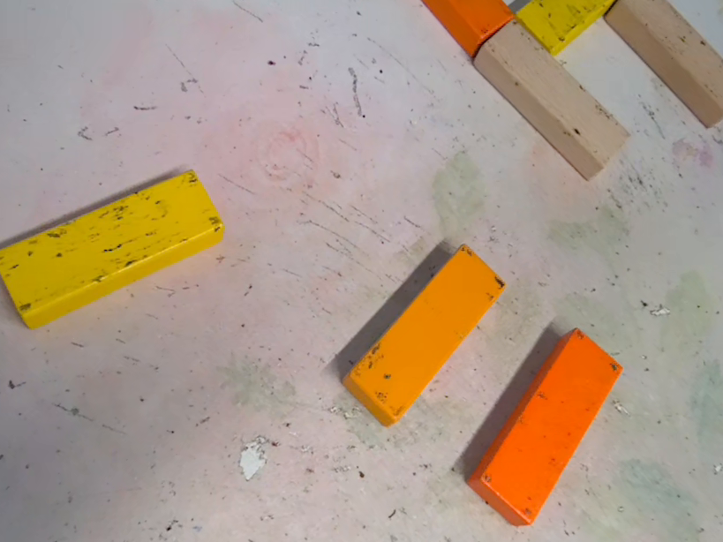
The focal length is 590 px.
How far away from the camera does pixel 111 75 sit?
11.11 inches

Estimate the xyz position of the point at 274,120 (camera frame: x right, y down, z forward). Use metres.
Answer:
(-0.044, -0.066, 0.297)

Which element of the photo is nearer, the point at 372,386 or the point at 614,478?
the point at 372,386

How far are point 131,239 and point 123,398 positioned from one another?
0.201ft

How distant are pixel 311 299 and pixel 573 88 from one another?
0.181m

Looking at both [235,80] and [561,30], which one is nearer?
[235,80]

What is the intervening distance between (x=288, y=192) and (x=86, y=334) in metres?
0.109

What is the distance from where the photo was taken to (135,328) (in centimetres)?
24.3

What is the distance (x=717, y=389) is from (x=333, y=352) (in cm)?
20.2

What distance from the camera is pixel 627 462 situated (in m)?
0.284

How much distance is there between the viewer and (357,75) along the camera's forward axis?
321mm

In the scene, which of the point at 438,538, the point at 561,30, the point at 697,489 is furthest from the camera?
the point at 561,30

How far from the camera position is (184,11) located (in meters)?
0.306

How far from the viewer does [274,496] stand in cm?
23.4

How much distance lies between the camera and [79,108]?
0.892ft

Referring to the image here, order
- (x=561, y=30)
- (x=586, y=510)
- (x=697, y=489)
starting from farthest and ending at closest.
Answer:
(x=561, y=30), (x=697, y=489), (x=586, y=510)

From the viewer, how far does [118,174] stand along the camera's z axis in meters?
0.265

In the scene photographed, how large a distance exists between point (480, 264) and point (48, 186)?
196mm

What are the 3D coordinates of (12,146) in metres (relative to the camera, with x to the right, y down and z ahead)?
(-0.153, -0.050, 0.257)

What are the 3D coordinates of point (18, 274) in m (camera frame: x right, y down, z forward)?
(-0.136, 0.002, 0.225)

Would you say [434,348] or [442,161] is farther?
[442,161]

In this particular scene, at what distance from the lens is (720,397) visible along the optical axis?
0.312 meters

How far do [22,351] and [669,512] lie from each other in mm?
297
